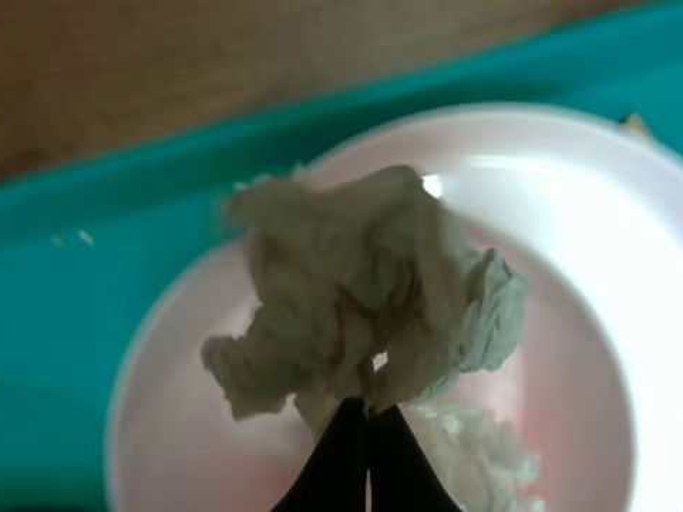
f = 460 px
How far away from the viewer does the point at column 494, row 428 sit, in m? I'd estimate 0.135 m.
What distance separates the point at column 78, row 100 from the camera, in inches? 5.9 in.
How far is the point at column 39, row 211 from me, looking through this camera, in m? About 0.145 m.
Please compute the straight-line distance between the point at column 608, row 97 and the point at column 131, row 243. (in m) Estimated: 0.158 m.
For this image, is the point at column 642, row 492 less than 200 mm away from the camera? Yes.
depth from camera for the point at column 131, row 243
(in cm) Roughly 15.2 cm.
